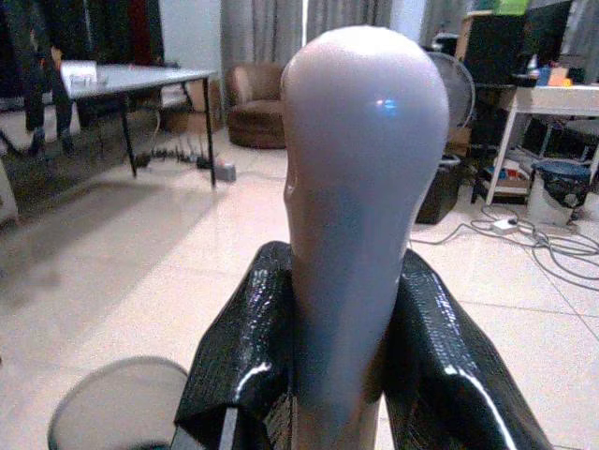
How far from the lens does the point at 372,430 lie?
9.0 cm

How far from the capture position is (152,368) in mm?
716

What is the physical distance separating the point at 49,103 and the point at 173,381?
816 millimetres

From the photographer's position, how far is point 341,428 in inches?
3.12

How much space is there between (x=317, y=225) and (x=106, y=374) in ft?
2.52

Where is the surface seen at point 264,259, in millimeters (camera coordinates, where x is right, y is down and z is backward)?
(-7, 7, -74)

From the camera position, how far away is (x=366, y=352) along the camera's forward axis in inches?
2.74

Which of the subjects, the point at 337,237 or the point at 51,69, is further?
the point at 51,69

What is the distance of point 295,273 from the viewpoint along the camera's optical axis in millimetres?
68

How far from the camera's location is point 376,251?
6.0 cm

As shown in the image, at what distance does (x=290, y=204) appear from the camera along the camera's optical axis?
2.49 inches

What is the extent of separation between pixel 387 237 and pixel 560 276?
167.6 centimetres

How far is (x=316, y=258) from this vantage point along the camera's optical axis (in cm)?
6.2

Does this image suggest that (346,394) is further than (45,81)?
No

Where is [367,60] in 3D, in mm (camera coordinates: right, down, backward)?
(10, -26, -60)

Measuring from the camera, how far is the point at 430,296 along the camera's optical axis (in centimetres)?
6.9

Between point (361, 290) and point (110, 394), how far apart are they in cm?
78.5

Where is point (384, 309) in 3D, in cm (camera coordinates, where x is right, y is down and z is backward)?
(1.4, 1.5, -6.6)

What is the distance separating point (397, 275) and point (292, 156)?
1.05 inches

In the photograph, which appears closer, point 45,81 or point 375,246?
point 375,246

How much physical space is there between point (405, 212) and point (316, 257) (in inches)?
0.62
